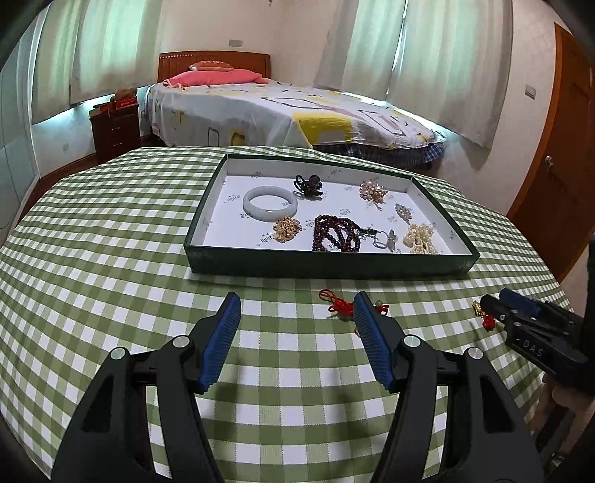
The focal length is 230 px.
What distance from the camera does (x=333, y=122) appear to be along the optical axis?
570 millimetres

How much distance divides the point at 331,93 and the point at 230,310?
199.2 centimetres

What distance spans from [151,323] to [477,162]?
1.893 m

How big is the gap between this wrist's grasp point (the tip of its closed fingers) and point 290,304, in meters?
0.059

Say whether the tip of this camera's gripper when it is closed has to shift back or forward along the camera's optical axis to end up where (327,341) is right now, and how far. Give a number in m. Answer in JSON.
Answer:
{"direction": "forward", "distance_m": 0.033}

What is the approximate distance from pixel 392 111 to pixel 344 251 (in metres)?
1.577

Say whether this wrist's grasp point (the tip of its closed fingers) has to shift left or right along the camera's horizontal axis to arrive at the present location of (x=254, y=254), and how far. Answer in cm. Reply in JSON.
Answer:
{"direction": "left", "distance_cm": 3.4}

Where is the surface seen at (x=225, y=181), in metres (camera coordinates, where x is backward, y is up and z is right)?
(-0.326, 0.089, -0.108)

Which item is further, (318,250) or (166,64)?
(166,64)

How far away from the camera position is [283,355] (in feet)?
0.494

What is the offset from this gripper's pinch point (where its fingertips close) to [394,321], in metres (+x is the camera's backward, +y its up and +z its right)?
(0.042, 0.000, 0.042)

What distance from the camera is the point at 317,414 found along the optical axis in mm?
118

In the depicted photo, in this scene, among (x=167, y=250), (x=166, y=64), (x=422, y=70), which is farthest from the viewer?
(x=166, y=64)

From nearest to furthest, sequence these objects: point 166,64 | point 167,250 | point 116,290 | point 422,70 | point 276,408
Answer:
point 276,408 → point 116,290 → point 167,250 → point 422,70 → point 166,64

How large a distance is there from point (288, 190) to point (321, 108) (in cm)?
49.4

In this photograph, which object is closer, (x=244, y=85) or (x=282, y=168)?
(x=282, y=168)

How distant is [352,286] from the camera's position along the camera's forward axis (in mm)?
209

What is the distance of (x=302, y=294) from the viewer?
0.196 m

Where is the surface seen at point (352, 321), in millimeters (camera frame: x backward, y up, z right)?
(-180, -68, 46)

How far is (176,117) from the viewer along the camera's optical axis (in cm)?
99.7

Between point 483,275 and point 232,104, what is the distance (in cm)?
78.7

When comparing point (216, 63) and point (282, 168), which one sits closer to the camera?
point (282, 168)

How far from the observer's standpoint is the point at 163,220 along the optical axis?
243mm

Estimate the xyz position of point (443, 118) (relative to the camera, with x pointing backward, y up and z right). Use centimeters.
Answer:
(-120.7, 85.9, 102.9)

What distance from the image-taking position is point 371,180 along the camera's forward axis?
37.3 centimetres

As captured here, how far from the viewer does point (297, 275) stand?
8.05 inches

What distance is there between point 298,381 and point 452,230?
286mm
